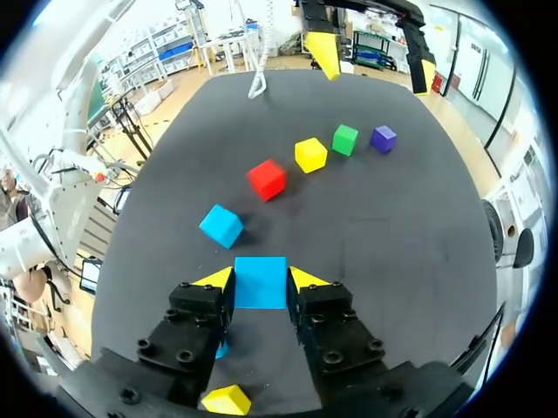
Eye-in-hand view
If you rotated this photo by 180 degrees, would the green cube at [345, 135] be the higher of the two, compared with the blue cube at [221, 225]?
no

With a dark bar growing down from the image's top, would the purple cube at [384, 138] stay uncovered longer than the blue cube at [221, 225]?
no

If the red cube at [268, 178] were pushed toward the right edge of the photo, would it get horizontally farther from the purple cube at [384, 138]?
no

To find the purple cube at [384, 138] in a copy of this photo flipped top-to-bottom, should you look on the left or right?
right

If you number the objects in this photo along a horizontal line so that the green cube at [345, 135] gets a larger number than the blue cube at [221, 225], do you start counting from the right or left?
left

